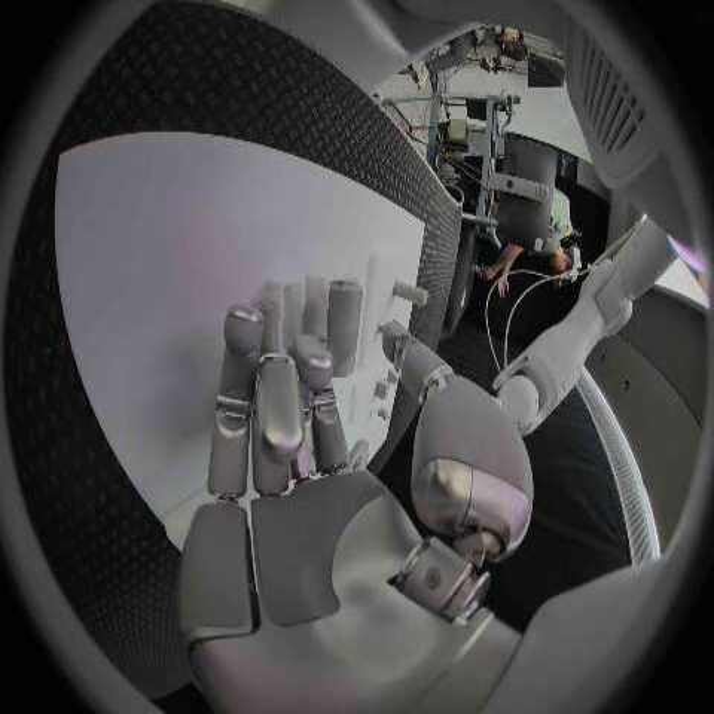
Looking through the camera, point column 194, row 330 is about 3.4 inches away.
The photo places point column 451, row 146 at a depth of 36.5 inches.
Point column 400, row 418 has a depth from the camera of 21.6 inches.
In this image, the depth of point column 255, row 289 is roughly 4.4 inches.
In camera coordinates, point column 354, row 458 has a depth of 11.5 inches.
